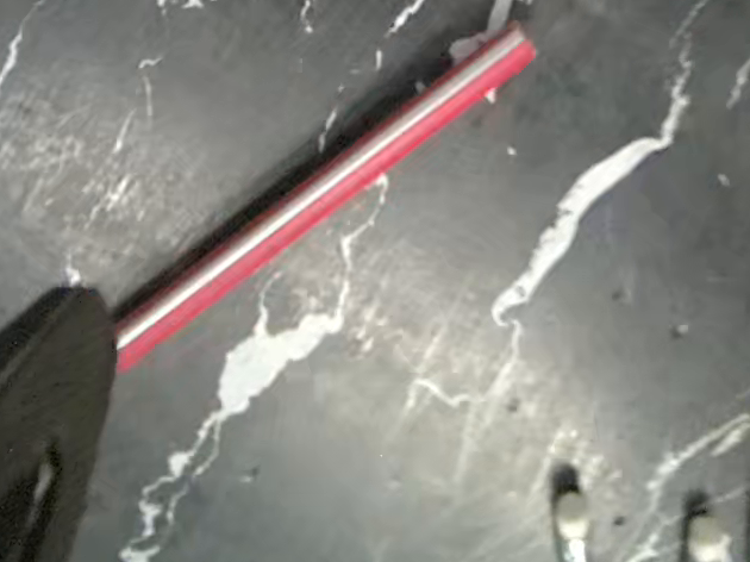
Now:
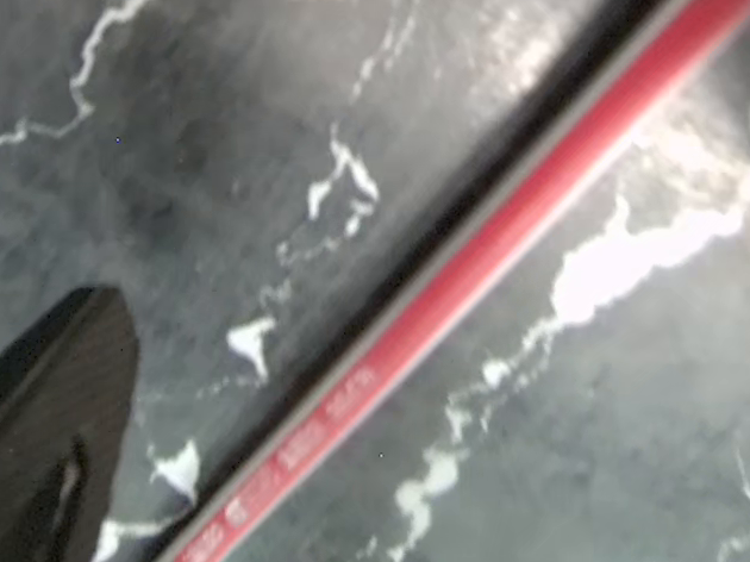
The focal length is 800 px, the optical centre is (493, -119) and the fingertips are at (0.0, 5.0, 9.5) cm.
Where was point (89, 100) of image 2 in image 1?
out of view
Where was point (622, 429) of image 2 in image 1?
[277, 516]
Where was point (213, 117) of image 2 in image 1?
out of view
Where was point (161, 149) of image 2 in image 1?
out of view
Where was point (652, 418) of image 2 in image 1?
[299, 503]
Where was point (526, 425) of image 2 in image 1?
[204, 516]
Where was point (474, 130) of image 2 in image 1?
[164, 255]
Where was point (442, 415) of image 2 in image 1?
[138, 510]
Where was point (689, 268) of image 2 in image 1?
[312, 362]
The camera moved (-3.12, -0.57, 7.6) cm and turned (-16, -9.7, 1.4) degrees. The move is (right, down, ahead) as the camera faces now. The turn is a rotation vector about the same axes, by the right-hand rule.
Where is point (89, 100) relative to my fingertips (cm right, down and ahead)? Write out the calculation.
In image 1: out of view, so can't triangulate
Depth by eye ~ 9.2 cm
Right of the camera = (x - centre x) * depth / focal length = (89 - 493) * 9.2 / 800 = -4.6 cm
Down from the camera = (y - centre y) * depth / focal length = (100 - (-119)) * 9.2 / 800 = 2.5 cm
From the fingertips = (right, down, depth) - fingertips = (-4.6, 2.5, 9.2) - (0.0, 5.0, 9.5) = (-4.6, -2.5, -0.3) cm
Between the fingers? no
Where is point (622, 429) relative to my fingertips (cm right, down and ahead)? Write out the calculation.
In image 1: (277, 516)
Lens distortion: small
With the camera's turn undone = (277, 516) rotated by (16, 9.7, -1.4) degrees = (450, 203)
Parallax in y = 203 - 429 = -226 px
Pixels from centre = 203 - (-119) = 322 px
Depth = (focal length * move down - pixels from centre * move ahead) / parallax = (800 * (-0.57) - 322 * 7.6) / (-226) = (-456 - 2447.2) / (-226) = -2903.2 / (-226) = 12.8 cm
Right of the camera ~ 2.1 cm
Down from the camera ~ 8.2 cm
From the fingertips = (right, down, depth) - fingertips = (2.1, 8.2, 12.8) - (0.0, 5.0, 9.5) = (2.1, 3.2, 3.3) cm
Between the fingers? no
